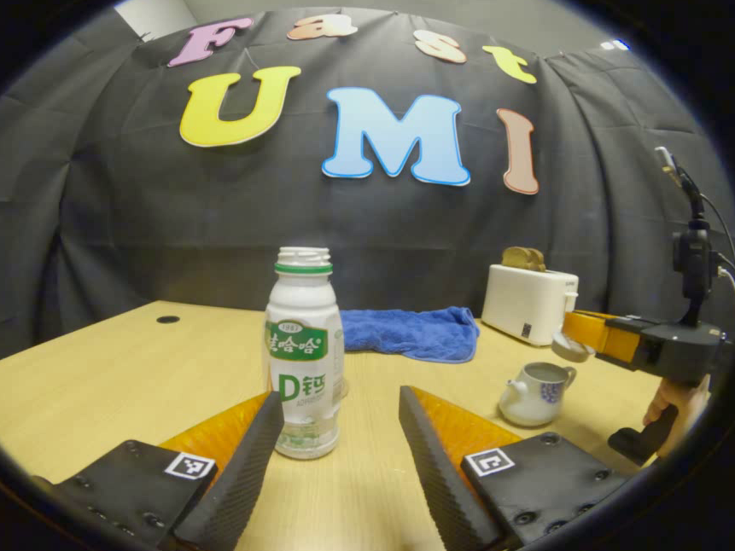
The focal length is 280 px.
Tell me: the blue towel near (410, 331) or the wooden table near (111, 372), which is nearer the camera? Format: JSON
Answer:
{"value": "wooden table"}
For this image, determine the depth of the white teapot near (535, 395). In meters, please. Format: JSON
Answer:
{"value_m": 0.230}
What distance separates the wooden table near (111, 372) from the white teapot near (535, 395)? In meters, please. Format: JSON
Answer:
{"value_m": 0.560}
